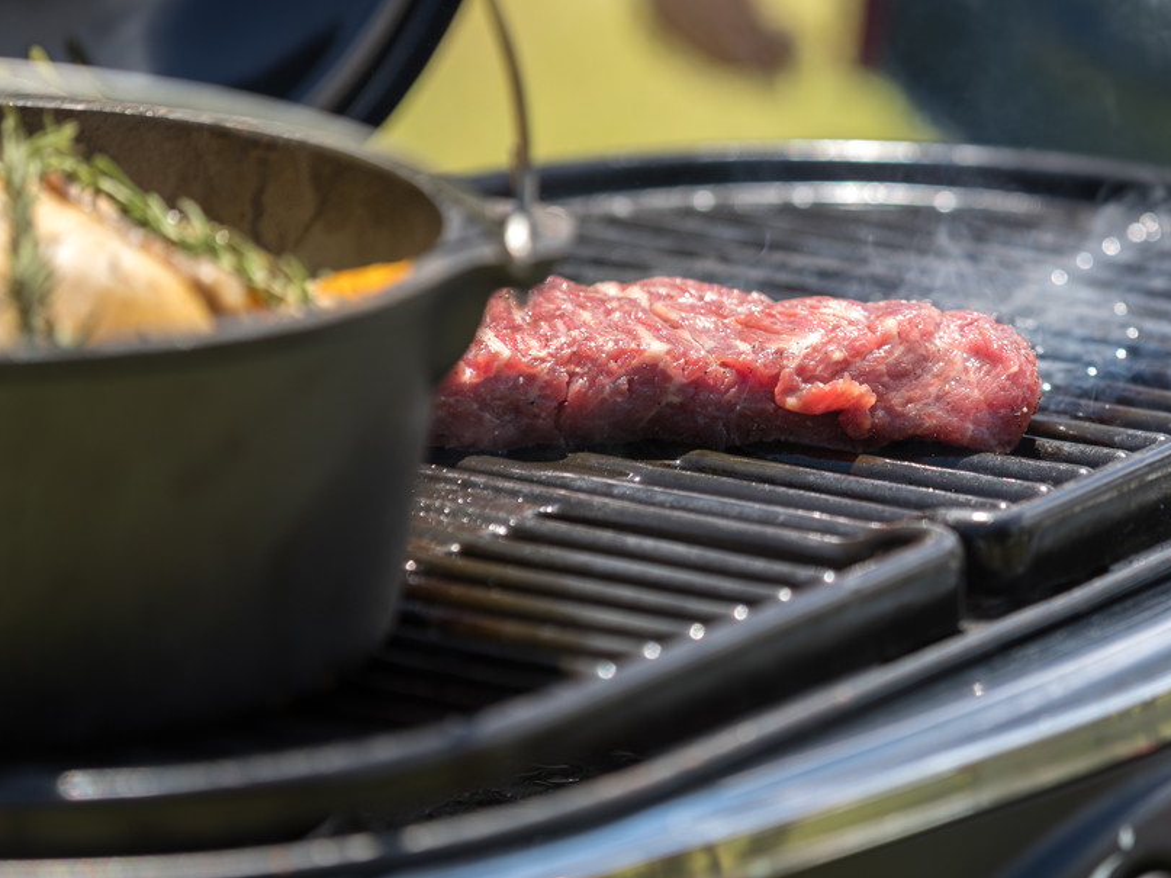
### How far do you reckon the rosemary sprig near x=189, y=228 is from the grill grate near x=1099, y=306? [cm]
41.3

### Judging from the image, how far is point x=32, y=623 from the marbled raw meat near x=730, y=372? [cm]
30.4

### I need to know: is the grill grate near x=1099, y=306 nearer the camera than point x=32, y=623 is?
No.

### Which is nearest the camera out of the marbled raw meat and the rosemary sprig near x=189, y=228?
rosemary sprig

